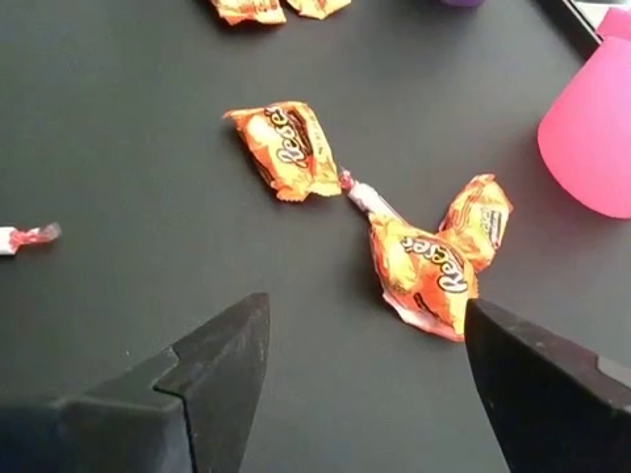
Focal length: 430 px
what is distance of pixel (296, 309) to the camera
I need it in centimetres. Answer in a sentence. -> Pixel (296, 309) appears at a camera distance of 22.1 cm.
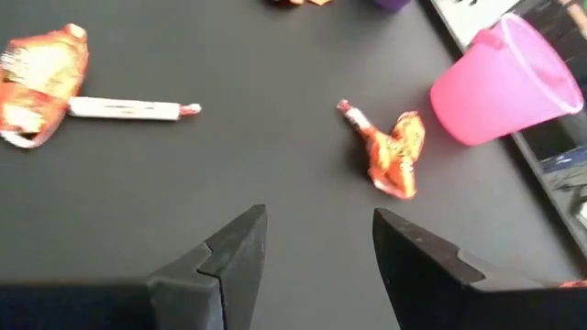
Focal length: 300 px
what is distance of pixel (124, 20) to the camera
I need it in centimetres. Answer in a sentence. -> Pixel (124, 20) appears at a camera distance of 23.1 cm.
